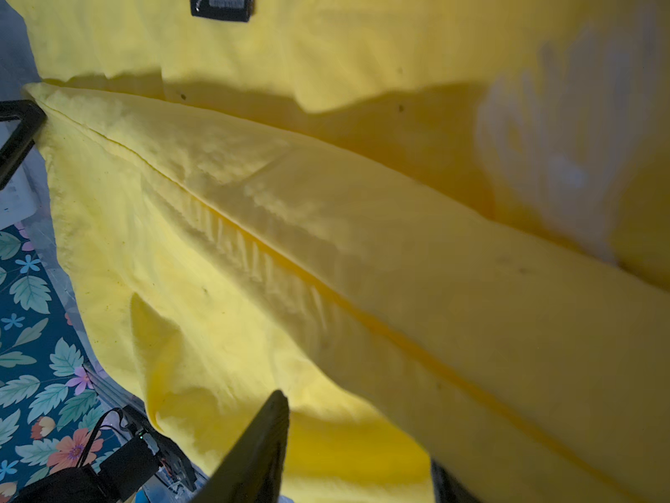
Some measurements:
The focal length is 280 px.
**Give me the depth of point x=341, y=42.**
9.4cm.

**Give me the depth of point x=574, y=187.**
7.3cm.

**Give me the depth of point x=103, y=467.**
43.1cm.

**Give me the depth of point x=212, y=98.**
13.7cm.

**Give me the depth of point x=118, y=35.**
16.8cm.

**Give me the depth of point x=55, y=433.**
63.9cm.

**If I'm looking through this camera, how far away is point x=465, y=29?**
7.5cm.

